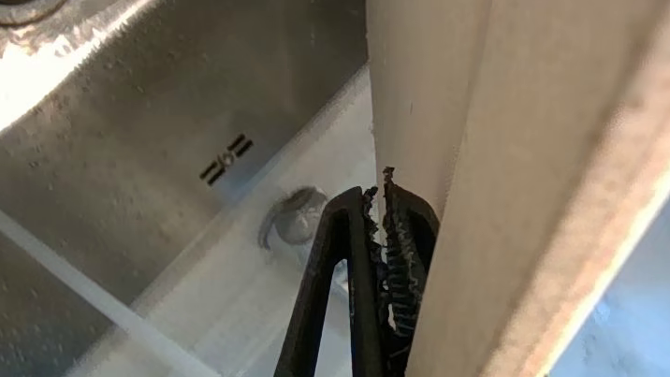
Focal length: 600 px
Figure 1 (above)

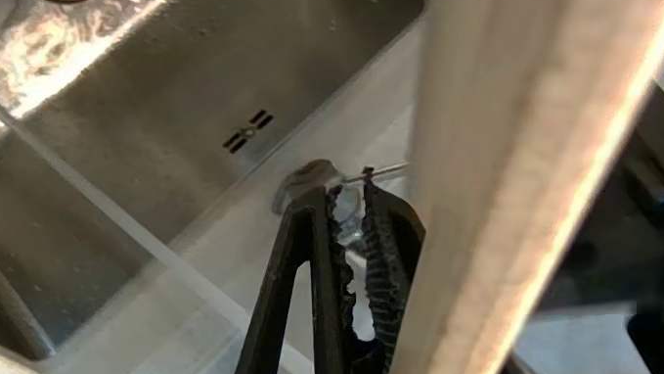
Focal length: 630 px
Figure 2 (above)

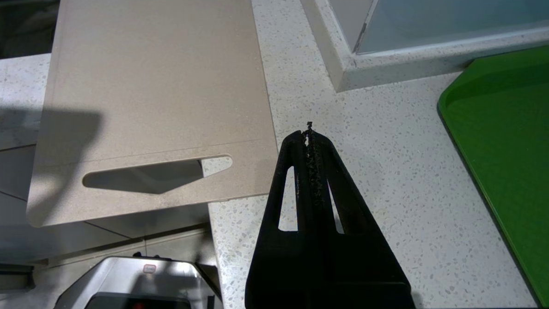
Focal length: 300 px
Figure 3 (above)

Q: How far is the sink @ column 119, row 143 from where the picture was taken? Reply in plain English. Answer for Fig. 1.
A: Around 47.9 centimeters.
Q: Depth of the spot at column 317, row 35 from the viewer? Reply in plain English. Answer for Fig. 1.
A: Close to 53.4 centimeters.
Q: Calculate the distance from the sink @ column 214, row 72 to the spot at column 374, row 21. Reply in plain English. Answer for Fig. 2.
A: Looks like 15.9 centimeters.
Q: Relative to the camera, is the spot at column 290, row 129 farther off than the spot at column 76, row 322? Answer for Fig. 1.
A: yes
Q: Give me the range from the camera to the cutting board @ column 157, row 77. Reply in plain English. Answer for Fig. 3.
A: Its depth is about 33.9 centimeters.
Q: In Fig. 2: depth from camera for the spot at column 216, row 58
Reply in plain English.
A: It's about 58.2 centimeters away.
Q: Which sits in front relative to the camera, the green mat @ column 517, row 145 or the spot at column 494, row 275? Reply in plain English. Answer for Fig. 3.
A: It's the spot at column 494, row 275.
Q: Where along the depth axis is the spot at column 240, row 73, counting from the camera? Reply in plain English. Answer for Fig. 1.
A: Roughly 51.3 centimeters.
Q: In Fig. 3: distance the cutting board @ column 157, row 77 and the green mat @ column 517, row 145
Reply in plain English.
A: Around 41.8 centimeters, point to point.
